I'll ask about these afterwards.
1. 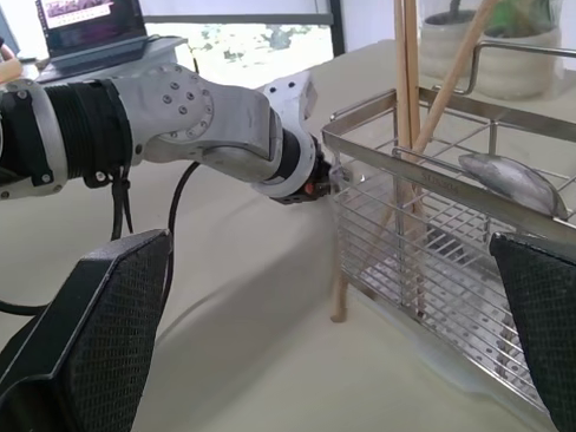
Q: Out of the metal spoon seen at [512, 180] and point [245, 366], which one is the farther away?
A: point [245, 366]
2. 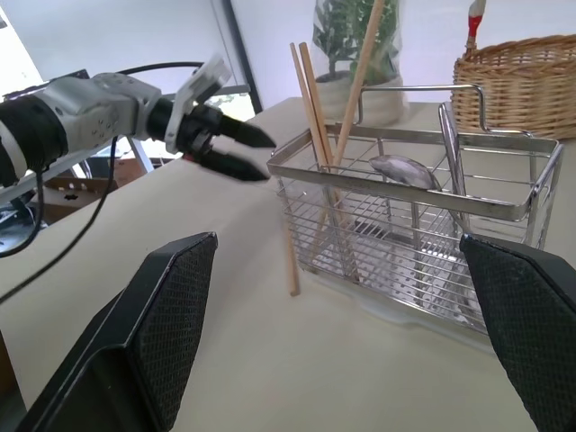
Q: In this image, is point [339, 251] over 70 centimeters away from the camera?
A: no
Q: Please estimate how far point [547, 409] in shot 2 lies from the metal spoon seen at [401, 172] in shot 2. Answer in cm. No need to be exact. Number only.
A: 18
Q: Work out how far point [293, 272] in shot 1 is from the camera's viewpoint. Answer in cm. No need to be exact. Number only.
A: 39
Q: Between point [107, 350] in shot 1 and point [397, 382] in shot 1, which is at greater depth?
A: point [397, 382] in shot 1
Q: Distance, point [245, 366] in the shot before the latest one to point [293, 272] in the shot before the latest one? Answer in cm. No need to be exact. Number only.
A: 10
